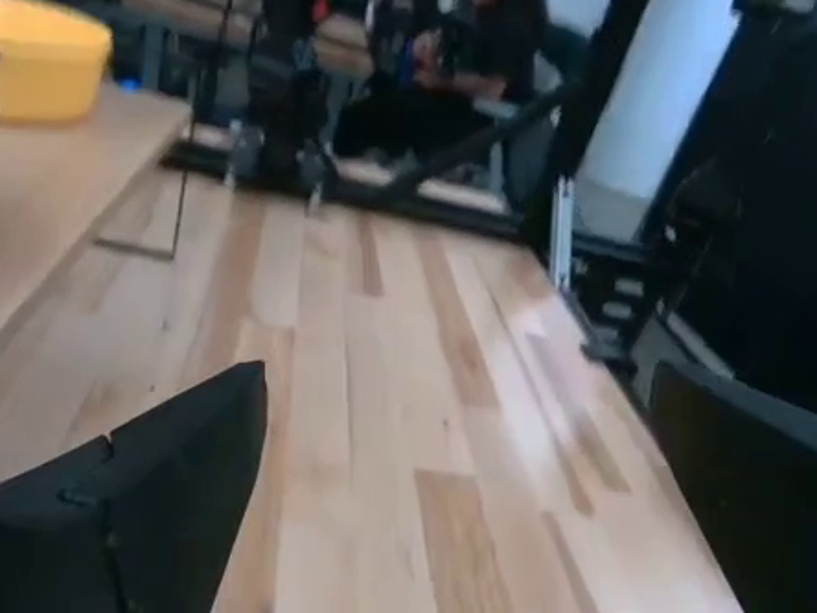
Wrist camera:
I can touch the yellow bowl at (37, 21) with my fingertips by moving 24.8 centimetres to the left, 8.7 centimetres up and 31.0 centimetres forward.
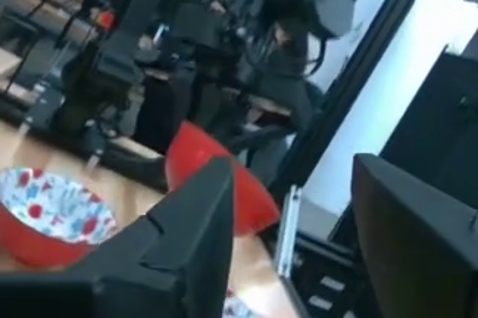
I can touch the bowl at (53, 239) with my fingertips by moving 17.7 centimetres to the left, 18.9 centimetres down and 23.1 centimetres forward.
